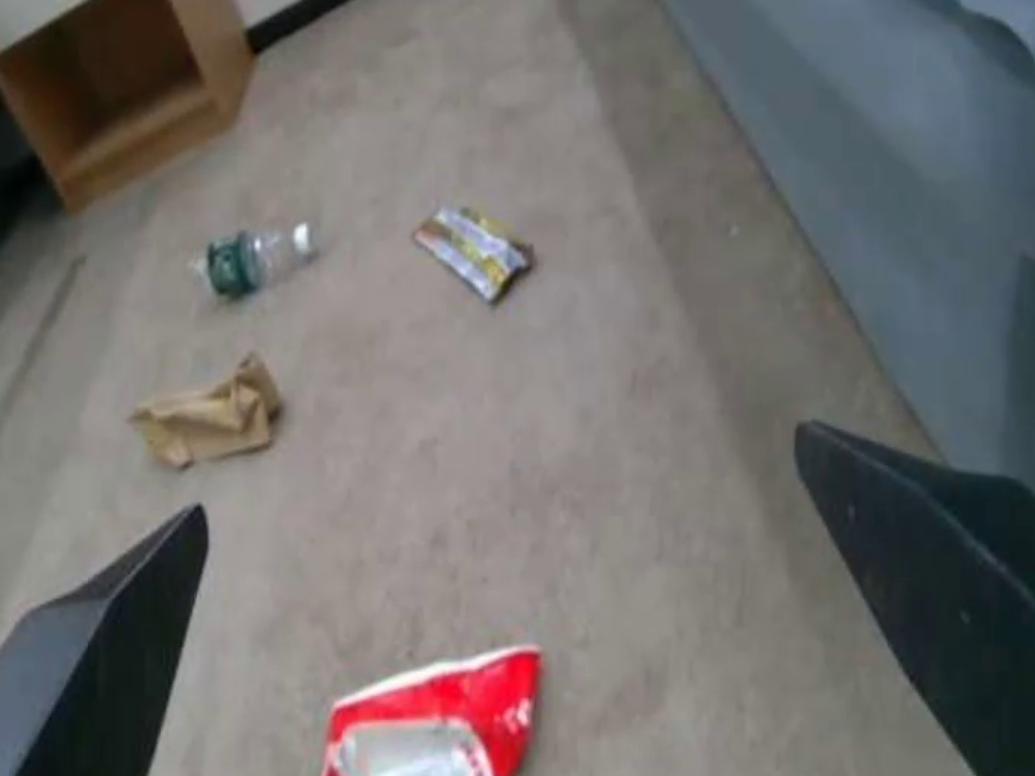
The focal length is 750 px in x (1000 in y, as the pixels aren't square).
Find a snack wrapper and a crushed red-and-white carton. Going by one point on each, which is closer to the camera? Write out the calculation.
Snack wrapper: at (469, 241), depth ≈ 89.5 cm
Crushed red-and-white carton: at (423, 744), depth ≈ 48.5 cm
Depths: 48.5 < 89.5
Closer: crushed red-and-white carton
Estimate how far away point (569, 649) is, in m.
0.535
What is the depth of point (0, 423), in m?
1.102
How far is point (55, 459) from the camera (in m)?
0.980
